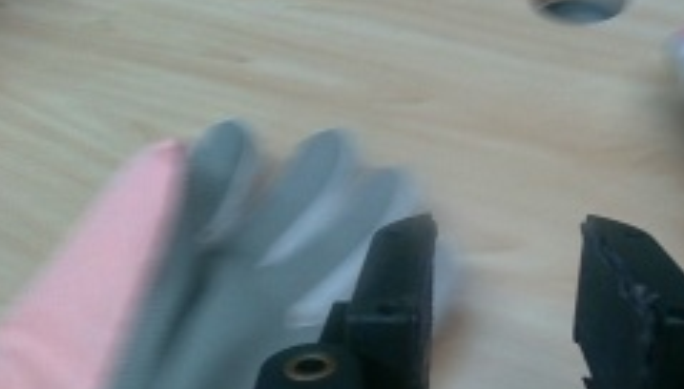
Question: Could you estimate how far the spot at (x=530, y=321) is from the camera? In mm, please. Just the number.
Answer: 201

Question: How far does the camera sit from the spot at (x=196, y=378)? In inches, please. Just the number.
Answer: 6.8

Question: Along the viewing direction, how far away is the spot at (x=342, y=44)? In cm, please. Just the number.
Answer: 32.7

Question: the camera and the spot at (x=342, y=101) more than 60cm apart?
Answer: no

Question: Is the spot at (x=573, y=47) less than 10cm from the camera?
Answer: no

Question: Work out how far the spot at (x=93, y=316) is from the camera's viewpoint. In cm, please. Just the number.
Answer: 18.4

